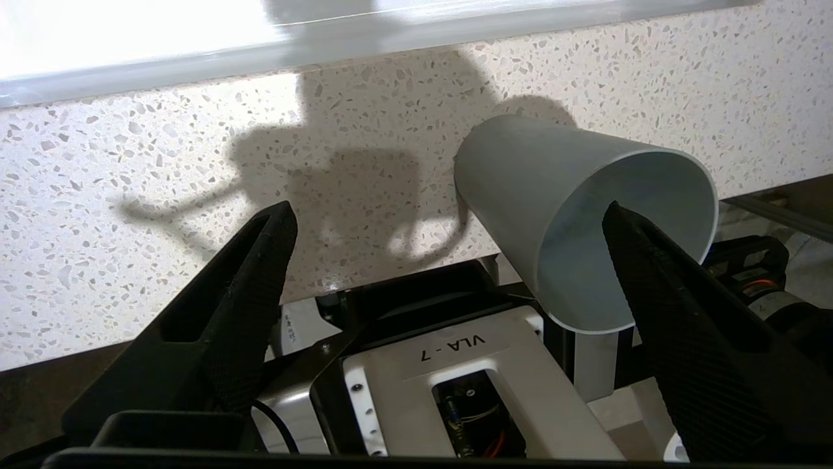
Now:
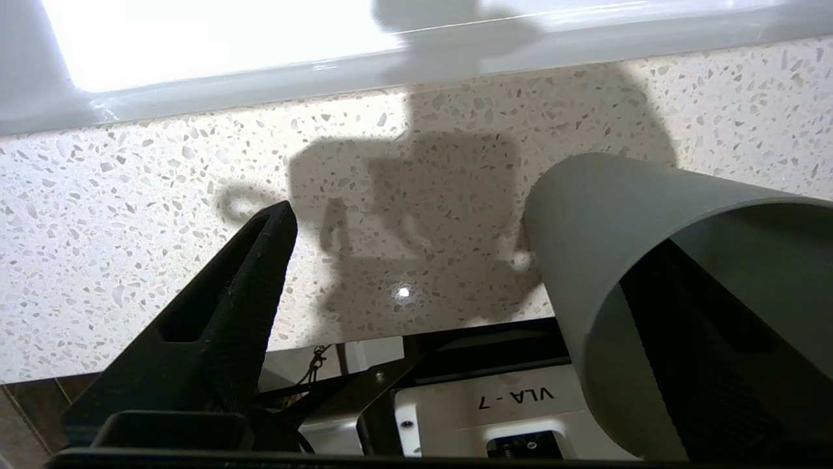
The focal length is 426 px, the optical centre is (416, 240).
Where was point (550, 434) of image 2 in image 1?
[485, 375]
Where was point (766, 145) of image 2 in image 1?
[622, 102]
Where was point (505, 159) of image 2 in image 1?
[426, 121]
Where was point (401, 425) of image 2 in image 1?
[351, 388]
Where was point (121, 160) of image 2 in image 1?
[63, 138]
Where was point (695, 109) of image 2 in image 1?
[569, 75]
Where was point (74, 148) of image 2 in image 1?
[11, 128]
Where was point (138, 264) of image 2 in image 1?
[86, 243]
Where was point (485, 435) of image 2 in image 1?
[429, 381]
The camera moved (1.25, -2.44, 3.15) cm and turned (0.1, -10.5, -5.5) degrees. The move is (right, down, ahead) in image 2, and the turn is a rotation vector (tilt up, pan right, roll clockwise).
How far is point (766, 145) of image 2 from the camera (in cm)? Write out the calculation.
Same point in image 1: (622, 102)
Lens distortion: small
With the camera's turn undone = (622, 102) rotated by (-0.1, 10.5, 5.5) degrees = (743, 113)
Shift in y = 113 - 145 = -32 px
Pixels from centre = 113 - 240 = -127 px
Depth = (focal length * move down - pixels from centre * move ahead) / shift = (426 * (-2.44) - (-127) * 3.15) / (-32) = (-1039.44 - (-400.05)) / (-32) = -639.39 / (-32) = 20.0 cm
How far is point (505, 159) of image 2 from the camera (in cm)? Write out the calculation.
Same point in image 1: (426, 121)
Lens distortion: small
With the camera's turn undone = (426, 121) rotated by (-0.1, 10.5, 5.5) degrees = (517, 124)
Shift in y = 124 - 159 = -35 px
Pixels from centre = 124 - 240 = -116 px
Depth = (focal length * move down - pixels from centre * move ahead) / shift = (426 * (-2.44) - (-116) * 3.15) / (-35) = (-1039.44 - (-365.4)) / (-35) = -674.04 / (-35) = 19.3 cm
